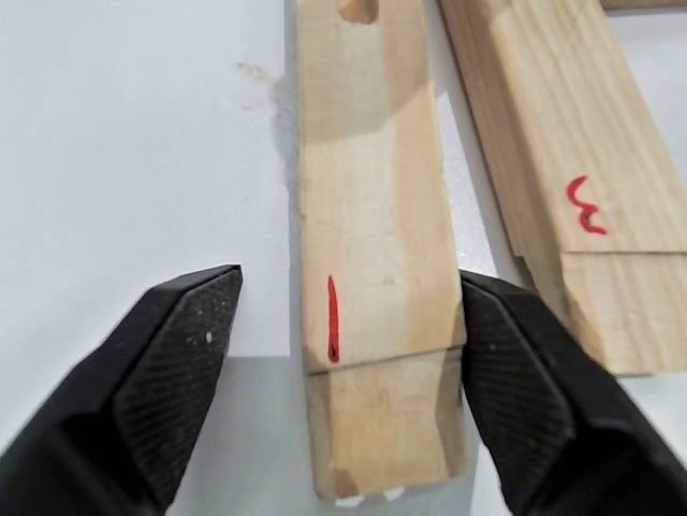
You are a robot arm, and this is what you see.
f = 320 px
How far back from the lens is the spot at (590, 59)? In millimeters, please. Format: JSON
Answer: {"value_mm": 97}
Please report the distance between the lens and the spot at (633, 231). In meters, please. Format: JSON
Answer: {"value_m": 0.084}
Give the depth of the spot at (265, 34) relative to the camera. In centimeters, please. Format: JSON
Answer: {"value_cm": 12.2}
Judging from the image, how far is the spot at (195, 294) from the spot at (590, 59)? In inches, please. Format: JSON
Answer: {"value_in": 5.1}
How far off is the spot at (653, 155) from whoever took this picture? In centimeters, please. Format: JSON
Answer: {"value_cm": 9.0}
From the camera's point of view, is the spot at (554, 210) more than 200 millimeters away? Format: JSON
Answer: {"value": false}
